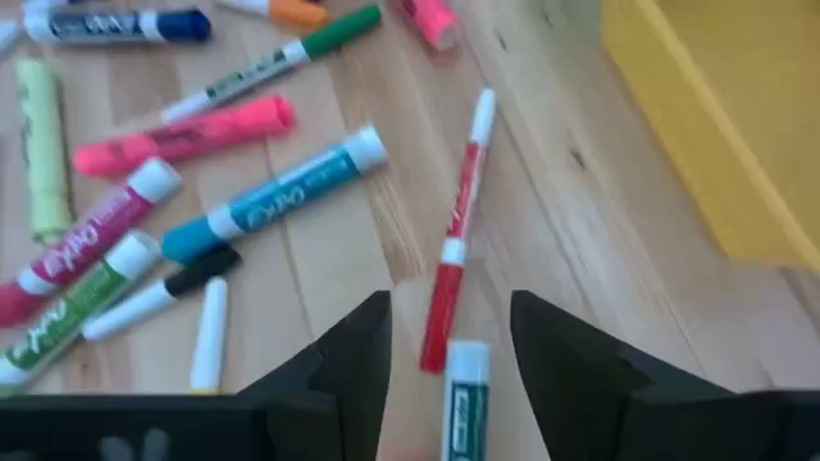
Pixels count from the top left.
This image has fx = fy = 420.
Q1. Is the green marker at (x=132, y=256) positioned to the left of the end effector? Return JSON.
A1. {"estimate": true}

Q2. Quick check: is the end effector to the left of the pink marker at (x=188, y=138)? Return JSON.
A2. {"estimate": false}

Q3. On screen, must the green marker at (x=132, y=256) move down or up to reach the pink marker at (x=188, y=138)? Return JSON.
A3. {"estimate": "up"}

